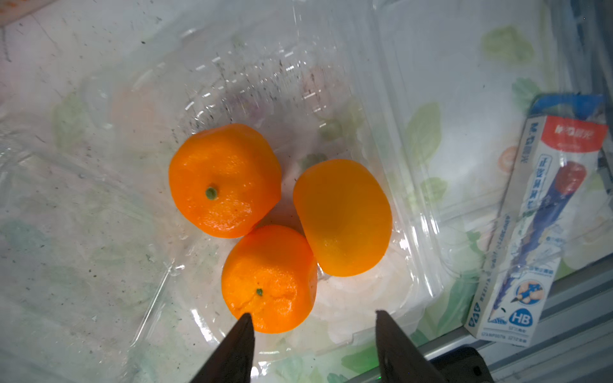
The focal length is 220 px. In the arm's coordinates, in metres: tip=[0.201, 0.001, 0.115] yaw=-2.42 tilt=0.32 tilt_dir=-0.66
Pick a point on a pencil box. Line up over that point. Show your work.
Pencil box: at (537, 232)
Going straight down, the gripper lands at: (315, 259)
Offset right in the picture ~ 0.178 m
Offset up in the picture ~ 0.014 m
Picture right, in the arm's axes = (cos(yaw), sin(yaw)) = (cos(-2.42), sin(-2.42)) = (-0.751, -0.661)
Picture up, in the arm's axes = (-sin(yaw), cos(yaw)) = (0.661, -0.751)
Move = offset right * picture right + offset up * picture up = 0.178 * (-0.751, -0.661) + 0.014 * (0.661, -0.751) = (-0.124, -0.128) m
Target = tip + move = (0.201, 0.001) + (-0.124, -0.128) = (0.077, -0.127) m
Distance to move = sqrt((-0.124)**2 + (-0.128)**2) = 0.178 m
Already lined up (within 0.02 m)? 0.178 >= 0.02, so no
